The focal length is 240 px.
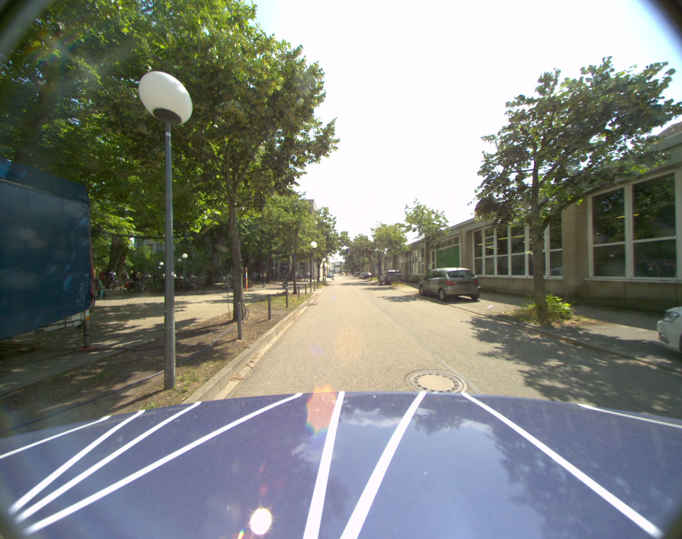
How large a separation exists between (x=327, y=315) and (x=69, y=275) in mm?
6812

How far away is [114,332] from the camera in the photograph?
20.5 ft

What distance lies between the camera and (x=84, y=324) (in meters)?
4.39

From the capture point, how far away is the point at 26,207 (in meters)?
3.56

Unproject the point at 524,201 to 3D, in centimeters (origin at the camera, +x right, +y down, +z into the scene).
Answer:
(652, -253, 855)

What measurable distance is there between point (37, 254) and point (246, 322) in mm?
4548

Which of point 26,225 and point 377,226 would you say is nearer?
point 26,225

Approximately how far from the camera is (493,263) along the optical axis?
575 inches

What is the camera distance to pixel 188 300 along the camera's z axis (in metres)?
13.2

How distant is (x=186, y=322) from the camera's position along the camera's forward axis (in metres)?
7.51

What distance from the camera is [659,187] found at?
9.10 meters

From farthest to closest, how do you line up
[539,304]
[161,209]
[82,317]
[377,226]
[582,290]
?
[377,226], [582,290], [539,304], [82,317], [161,209]

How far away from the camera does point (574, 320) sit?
21.5 feet

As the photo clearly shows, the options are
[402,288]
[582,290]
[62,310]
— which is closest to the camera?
[62,310]

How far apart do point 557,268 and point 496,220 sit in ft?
19.1

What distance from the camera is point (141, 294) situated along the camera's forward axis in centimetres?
1639

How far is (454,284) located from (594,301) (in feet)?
15.2

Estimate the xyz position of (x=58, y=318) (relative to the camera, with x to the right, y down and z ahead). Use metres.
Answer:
(-4.66, 0.76, 3.92)

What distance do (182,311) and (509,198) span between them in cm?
1298

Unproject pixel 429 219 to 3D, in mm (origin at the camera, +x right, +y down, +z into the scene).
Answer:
(6112, -3705, 16859)

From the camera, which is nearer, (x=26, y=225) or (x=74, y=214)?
(x=26, y=225)

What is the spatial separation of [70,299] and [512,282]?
16084 mm

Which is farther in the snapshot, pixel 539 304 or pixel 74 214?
pixel 539 304
